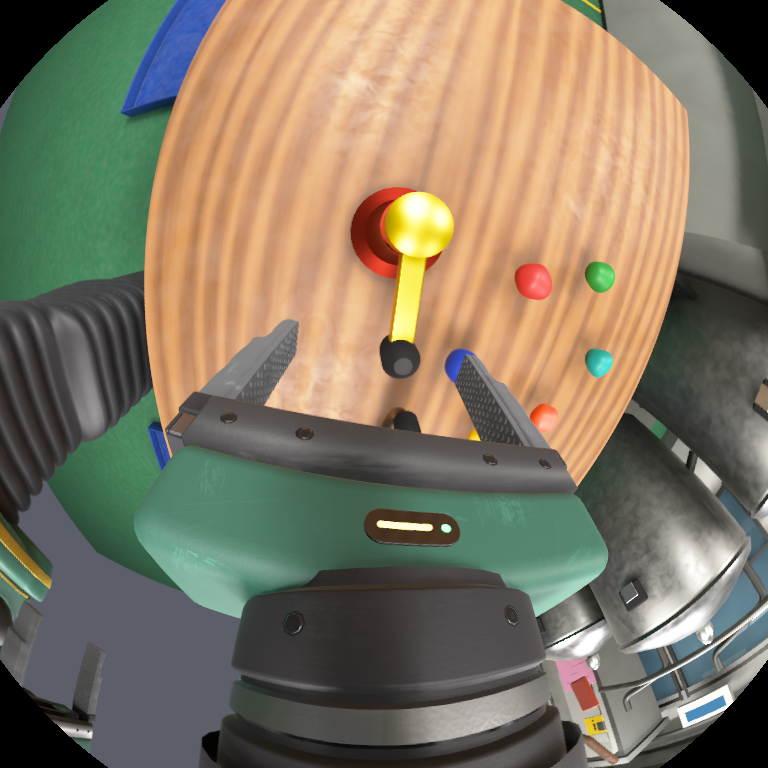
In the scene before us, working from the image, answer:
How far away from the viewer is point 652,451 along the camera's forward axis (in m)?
1.009

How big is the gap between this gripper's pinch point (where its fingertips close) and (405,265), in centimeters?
9.0

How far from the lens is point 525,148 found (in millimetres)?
273

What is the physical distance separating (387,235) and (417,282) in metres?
0.048

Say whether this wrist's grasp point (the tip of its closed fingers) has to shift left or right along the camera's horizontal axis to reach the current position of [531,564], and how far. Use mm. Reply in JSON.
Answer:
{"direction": "right", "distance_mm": 32}

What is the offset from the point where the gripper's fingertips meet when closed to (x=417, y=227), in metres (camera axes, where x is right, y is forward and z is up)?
(0.028, 0.012, 0.101)

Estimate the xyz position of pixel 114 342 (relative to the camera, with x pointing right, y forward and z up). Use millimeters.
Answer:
(-516, 368, 80)

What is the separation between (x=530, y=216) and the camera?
32.3cm

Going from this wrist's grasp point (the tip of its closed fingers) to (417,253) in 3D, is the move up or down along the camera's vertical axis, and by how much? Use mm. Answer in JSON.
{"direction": "up", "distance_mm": 85}

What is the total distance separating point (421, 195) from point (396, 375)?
0.155 meters

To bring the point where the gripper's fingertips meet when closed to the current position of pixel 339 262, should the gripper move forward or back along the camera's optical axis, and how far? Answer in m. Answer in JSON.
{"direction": "forward", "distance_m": 0.158}

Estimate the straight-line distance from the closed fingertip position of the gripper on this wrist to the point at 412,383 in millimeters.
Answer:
252

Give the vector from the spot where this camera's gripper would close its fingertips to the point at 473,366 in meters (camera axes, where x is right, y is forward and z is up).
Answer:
(0.057, -0.016, -0.009)

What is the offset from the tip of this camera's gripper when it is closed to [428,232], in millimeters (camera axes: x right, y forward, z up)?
(37, 14, 98)

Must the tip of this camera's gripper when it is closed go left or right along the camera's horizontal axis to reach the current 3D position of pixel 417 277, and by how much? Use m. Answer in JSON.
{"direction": "right", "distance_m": 0.031}

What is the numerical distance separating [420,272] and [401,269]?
0.054ft

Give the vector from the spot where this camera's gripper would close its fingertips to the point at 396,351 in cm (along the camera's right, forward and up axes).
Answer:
(1.3, 5.9, 0.8)

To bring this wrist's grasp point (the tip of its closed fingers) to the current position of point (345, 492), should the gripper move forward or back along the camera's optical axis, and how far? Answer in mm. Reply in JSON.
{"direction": "back", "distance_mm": 130}

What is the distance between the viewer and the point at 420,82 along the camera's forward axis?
0.738ft

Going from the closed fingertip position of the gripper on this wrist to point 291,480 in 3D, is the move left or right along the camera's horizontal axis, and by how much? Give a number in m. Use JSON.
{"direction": "left", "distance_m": 0.016}
